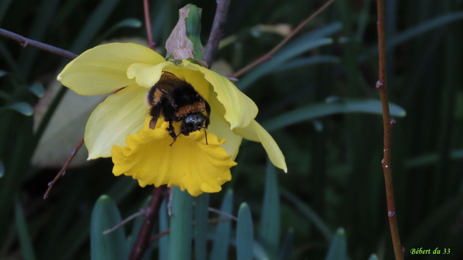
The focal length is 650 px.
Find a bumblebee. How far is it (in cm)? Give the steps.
Location: (177, 105)
Edge pixels: (154, 85), (206, 133)
Size in the image = √((206 − 154)² + (133 − 85)²) = 71 px
Physical size ≈ 2.1 cm
Distance = focal length × physical size / size in the image = 650 × 2.1 / 71 = 19.2 cm
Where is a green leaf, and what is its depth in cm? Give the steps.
Location: (330, 110)
Edge pixels: (262, 124), (401, 107)
Size in the image = √((401 − 262)² + (124 − 107)²) = 140 px
Physical size ≈ 5.9 cm
Distance = focal length × physical size / size in the image = 650 × 5.9 / 140 = 27.4 cm
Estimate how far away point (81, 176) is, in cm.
32.1
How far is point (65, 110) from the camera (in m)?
0.28
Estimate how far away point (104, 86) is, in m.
0.19
